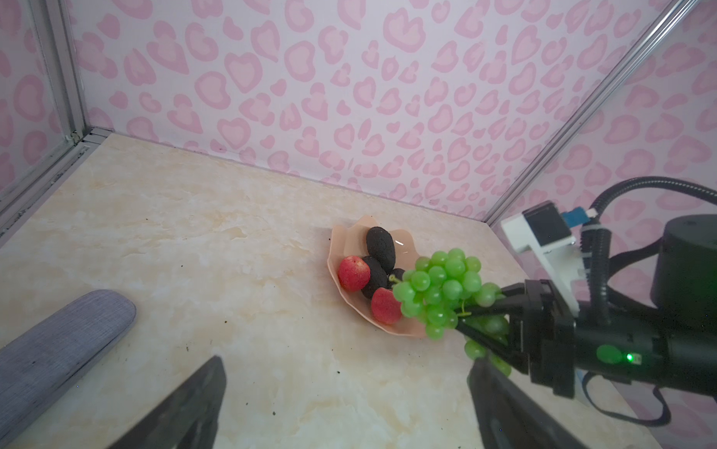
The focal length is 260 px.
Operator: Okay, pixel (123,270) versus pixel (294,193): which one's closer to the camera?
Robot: Pixel (123,270), it seems.
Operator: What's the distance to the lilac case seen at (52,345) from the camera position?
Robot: About 23.6 cm.
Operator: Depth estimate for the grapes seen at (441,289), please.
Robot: It's 30.1 cm away.
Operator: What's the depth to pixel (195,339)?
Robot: The depth is 32.5 cm.
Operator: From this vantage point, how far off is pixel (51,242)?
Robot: About 32.7 cm from the camera.
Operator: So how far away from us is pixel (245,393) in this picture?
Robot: It's roughly 30.9 cm from the lens.
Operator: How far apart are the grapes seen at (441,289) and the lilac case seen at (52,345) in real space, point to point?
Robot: Looks like 39.6 cm.
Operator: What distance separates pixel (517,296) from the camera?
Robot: About 26.1 cm from the camera.
